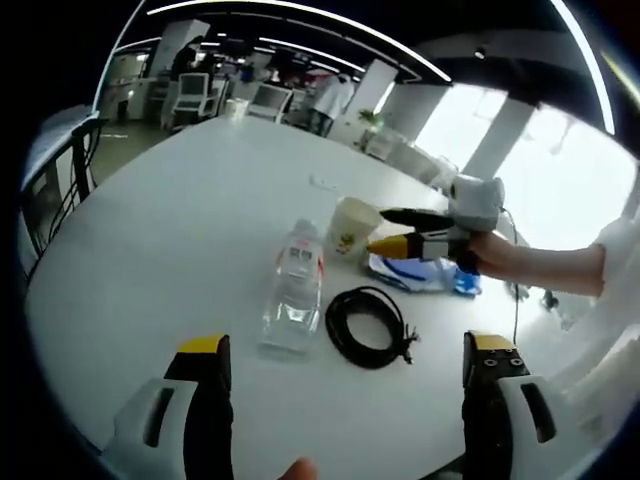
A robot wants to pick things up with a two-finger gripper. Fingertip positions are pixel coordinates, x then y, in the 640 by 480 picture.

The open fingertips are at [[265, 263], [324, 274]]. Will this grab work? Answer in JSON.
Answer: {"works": true}

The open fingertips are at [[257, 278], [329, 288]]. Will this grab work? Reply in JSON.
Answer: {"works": true}

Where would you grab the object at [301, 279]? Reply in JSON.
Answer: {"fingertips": [[265, 265], [324, 278]]}

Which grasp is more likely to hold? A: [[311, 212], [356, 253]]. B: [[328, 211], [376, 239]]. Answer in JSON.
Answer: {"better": "B", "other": "slips"}

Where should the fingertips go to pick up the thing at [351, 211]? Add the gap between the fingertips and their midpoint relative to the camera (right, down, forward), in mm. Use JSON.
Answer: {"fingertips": [[327, 210], [378, 240]], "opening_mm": 90, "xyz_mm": [18, -32, 321]}

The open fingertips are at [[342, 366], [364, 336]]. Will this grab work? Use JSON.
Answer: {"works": true}

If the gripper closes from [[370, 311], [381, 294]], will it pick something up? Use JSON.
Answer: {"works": true}

